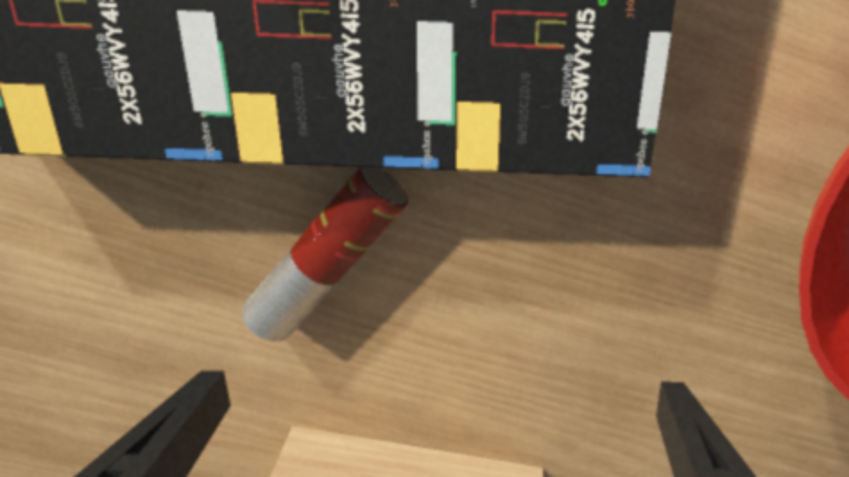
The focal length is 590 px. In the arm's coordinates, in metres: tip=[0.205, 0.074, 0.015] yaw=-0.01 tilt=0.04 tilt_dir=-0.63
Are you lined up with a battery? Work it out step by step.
Battery: pixel (325, 253)
Going straight down, the gripper lands at: (470, 170)
Error right in the image ≈ -0.043 m
Error up in the image ≈ -0.020 m
Image right, in the arm's axes = (cos(yaw), sin(yaw)) = (cos(-0.01), sin(-0.01)) = (1.000, -0.010)
Image up, in the arm's axes = (-sin(yaw), cos(yaw)) = (0.010, 1.000)
Move = error right × image right + error up × image up = -0.043 × (1.000, -0.010) + (-0.020) × (0.010, 1.000) = (-0.043, -0.020) m
New position = tip + move = (0.205, 0.074) + (-0.043, -0.020) = (0.162, 0.054) m
Length of the move = √((-0.043)² + (-0.020)²) = 0.047 m
Lined up (within 0.02 m)? 0.047 ≥ 0.02, so no
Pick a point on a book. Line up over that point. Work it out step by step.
Book: pixel (350, 0)
Going straight down, the gripper lands at: (470, 170)
Error right in the image ≈ -0.027 m
Error up in the image ≈ 0.052 m
Image right, in the arm's axes = (cos(yaw), sin(yaw)) = (cos(-0.01), sin(-0.01)) = (1.000, -0.010)
Image up, in the arm's axes = (-sin(yaw), cos(yaw)) = (0.010, 1.000)
Move = error right × image right + error up × image up = -0.027 × (1.000, -0.010) + 0.052 × (0.010, 1.000) = (-0.026, 0.052) m
New position = tip + move = (0.205, 0.074) + (-0.026, 0.052) = (0.179, 0.126) m
Length of the move = √((-0.026)² + 0.052²) = 0.058 m
Lined up already (within 0.02 m)? 0.058 ≥ 0.02, so no
